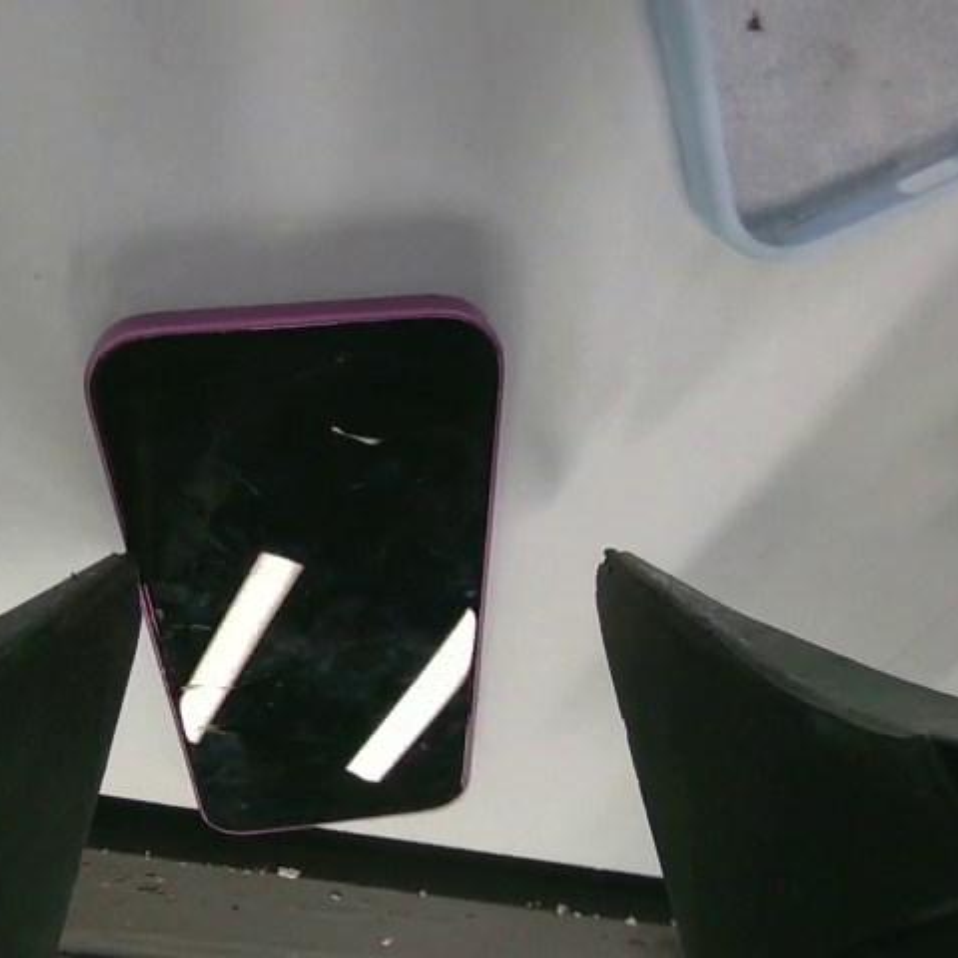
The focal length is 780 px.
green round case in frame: Nope
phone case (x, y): (849, 110)
